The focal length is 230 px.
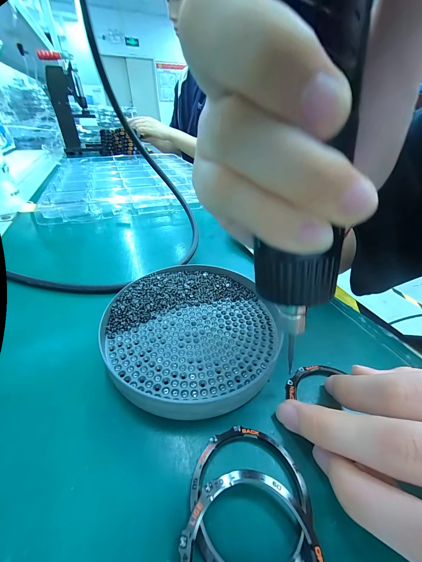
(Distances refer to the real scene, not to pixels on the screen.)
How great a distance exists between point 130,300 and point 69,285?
67 mm

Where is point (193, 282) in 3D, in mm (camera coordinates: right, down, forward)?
(-14, 1, 183)

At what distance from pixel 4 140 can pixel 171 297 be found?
34.28 inches

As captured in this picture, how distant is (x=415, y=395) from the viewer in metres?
0.082

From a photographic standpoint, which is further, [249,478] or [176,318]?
[176,318]

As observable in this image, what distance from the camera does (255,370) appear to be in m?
0.129

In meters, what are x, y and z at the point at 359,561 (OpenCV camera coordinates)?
(0.053, 0.100, 0.080)

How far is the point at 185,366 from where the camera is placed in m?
0.129

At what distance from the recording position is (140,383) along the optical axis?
12.1 centimetres

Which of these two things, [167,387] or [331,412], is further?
[167,387]

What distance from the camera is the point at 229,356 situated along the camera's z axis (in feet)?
0.444

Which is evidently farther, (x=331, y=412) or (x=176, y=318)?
(x=176, y=318)

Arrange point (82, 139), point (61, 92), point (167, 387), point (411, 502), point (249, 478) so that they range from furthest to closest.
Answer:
point (82, 139), point (61, 92), point (167, 387), point (249, 478), point (411, 502)

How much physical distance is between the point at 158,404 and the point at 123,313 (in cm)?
6.6

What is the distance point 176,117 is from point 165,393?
4.366ft

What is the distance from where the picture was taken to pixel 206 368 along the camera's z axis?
12.9 centimetres

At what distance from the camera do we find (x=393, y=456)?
0.241ft

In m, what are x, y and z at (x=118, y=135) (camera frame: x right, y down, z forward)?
(-0.273, -0.432, 0.668)

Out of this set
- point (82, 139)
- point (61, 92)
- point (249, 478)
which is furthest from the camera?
point (82, 139)

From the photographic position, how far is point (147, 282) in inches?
6.83

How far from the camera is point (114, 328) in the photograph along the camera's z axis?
0.147 m

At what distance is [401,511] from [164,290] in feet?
0.502

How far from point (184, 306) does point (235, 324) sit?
40 mm
